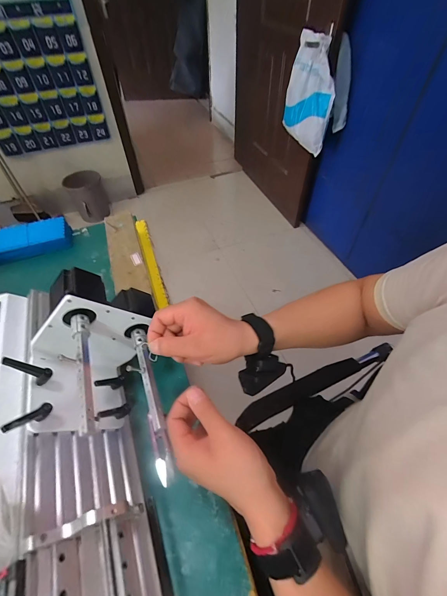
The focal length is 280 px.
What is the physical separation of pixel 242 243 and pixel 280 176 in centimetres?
40.4

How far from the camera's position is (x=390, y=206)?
1325 millimetres

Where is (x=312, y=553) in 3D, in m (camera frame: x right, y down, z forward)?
(0.081, 0.235, 0.255)

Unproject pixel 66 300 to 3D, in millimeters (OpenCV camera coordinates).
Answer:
(-176, 2, 308)

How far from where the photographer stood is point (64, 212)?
1815 mm

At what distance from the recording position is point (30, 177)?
64.49 inches

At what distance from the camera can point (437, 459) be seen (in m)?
0.199

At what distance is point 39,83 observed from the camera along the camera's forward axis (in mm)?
1387

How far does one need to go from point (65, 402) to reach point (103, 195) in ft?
5.651

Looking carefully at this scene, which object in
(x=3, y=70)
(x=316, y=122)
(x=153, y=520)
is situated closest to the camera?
(x=153, y=520)

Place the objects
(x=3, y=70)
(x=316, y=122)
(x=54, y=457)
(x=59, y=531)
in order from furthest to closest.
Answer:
(x=3, y=70) → (x=316, y=122) → (x=54, y=457) → (x=59, y=531)

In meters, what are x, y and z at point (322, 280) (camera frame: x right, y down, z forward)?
(0.524, -0.093, 1.483)

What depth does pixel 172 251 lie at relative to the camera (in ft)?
4.977

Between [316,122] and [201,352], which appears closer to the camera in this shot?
[201,352]

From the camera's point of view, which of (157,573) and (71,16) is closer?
(157,573)

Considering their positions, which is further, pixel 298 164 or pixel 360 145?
pixel 298 164

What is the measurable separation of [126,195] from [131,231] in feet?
4.869

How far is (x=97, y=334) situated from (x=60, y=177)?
5.746ft

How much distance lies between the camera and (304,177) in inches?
54.78

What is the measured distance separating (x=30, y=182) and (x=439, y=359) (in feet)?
6.835

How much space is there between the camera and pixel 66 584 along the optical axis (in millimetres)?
231

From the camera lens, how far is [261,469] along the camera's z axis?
266 millimetres

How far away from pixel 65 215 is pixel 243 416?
1863 mm
